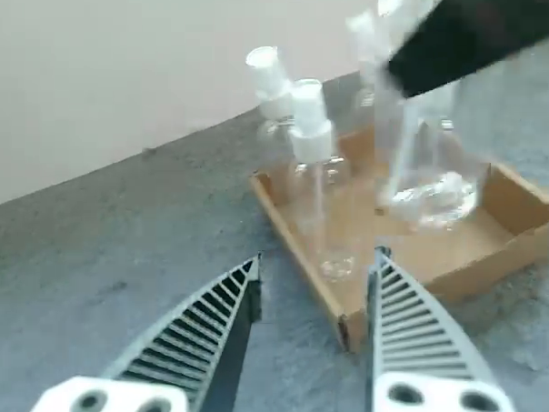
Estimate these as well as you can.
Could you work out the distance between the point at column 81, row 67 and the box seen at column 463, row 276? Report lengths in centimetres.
approx. 40.1 centimetres
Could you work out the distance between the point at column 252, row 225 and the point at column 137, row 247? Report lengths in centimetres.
approx. 10.3 centimetres
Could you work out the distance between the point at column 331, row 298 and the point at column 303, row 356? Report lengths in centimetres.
approx. 4.9 centimetres
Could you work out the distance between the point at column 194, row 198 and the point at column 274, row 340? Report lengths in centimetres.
approx. 17.2 centimetres
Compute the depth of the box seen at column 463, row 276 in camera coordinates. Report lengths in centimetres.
approx. 23.5 centimetres
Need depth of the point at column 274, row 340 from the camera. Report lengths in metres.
approx. 0.265 metres
